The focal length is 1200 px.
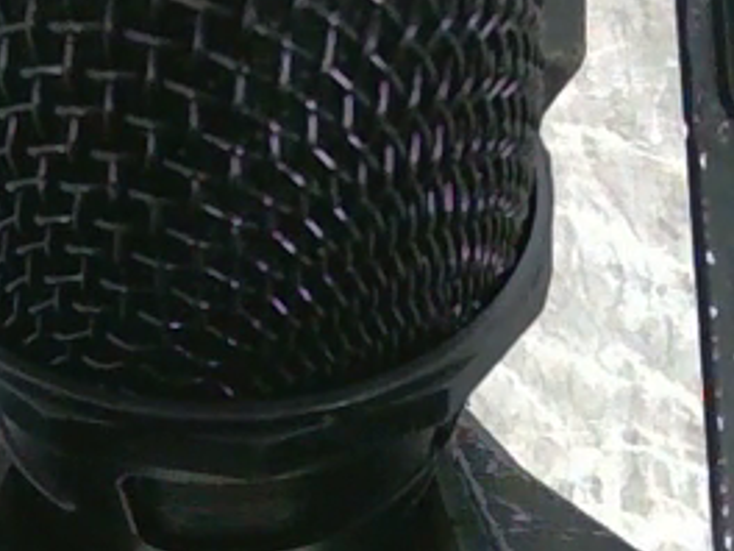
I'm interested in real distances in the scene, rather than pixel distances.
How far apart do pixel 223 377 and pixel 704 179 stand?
415 millimetres

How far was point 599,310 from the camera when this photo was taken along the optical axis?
44.7 cm

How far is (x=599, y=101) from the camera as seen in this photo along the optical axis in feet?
1.532

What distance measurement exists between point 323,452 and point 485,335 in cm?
1.4

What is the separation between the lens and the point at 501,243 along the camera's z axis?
86mm

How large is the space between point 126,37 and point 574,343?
389 mm

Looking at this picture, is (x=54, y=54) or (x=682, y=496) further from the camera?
(x=682, y=496)

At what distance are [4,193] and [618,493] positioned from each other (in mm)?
386

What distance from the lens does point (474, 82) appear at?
0.076 m

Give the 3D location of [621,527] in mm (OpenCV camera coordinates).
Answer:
(89, 88, 430)

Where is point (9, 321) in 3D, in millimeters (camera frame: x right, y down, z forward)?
(-23, 3, 76)

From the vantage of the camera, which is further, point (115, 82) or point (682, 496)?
point (682, 496)

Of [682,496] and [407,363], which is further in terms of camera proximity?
[682,496]

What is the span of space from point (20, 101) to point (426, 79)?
0.078 feet

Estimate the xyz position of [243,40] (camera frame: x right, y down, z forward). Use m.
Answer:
(-0.007, -0.013, 0.066)

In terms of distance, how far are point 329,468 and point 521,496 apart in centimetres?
2.2

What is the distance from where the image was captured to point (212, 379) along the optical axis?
0.078 meters

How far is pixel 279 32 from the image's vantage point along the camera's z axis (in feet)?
0.217

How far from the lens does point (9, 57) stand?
0.068 meters

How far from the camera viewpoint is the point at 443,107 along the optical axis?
0.074 m

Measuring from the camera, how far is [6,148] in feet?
0.228
